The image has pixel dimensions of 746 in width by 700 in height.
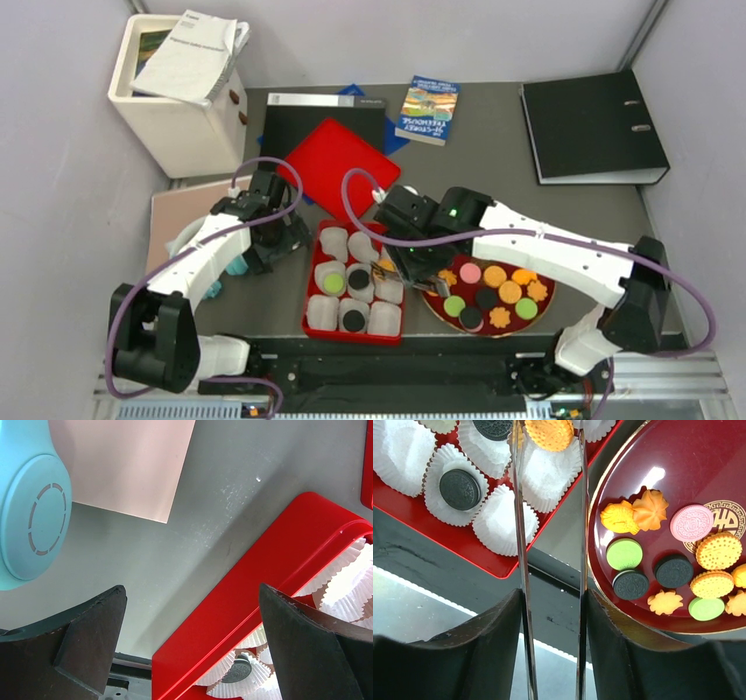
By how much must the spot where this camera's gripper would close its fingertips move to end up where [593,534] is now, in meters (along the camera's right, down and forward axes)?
(0.045, -0.053, 0.131)

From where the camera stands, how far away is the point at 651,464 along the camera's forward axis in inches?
9.38

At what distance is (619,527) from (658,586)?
0.370 feet

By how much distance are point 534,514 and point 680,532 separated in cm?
17.1

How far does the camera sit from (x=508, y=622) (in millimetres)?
102

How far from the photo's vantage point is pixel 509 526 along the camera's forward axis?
0.29 metres

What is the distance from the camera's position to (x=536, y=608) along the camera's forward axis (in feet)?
1.17

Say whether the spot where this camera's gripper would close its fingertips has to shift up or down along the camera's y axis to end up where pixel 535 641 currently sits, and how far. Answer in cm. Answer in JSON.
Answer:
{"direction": "down", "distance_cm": 11.7}

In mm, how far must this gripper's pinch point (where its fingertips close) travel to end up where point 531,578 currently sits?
186

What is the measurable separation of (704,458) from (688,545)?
0.324 ft

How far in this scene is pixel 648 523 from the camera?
0.818 feet

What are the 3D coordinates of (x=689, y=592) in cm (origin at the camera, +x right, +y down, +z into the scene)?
(18.0, 4.2, 31.4)

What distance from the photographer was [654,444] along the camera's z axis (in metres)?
0.23

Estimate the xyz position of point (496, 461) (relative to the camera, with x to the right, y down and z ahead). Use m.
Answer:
(-0.068, -0.109, 0.246)

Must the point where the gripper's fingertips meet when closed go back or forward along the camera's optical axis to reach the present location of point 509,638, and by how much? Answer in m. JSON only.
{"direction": "back", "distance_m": 0.045}

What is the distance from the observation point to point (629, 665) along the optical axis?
62 mm

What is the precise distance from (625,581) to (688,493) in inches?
4.87

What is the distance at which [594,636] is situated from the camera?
0.12m

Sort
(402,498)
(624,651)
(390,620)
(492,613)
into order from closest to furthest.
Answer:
1. (624,651)
2. (492,613)
3. (402,498)
4. (390,620)

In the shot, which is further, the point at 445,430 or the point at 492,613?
the point at 445,430

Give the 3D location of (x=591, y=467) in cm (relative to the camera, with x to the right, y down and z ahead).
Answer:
(3.5, -10.3, 24.8)

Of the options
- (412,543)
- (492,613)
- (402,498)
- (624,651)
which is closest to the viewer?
(624,651)

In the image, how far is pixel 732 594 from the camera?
0.997 feet

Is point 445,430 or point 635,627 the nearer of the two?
point 635,627

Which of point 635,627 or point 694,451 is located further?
point 694,451

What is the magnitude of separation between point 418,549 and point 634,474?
0.30 m

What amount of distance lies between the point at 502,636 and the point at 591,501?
0.602ft
